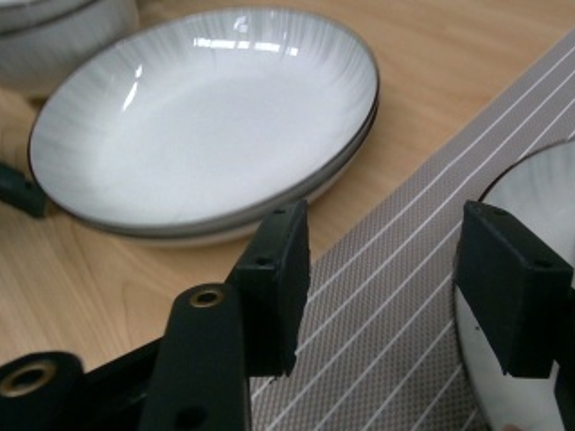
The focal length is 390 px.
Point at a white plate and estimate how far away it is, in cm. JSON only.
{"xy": [207, 121], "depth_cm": 23.5}
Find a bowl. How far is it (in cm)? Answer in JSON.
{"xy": [26, 58], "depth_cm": 21.9}
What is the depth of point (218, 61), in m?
0.261
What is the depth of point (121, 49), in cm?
24.2
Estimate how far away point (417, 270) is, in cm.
17.6
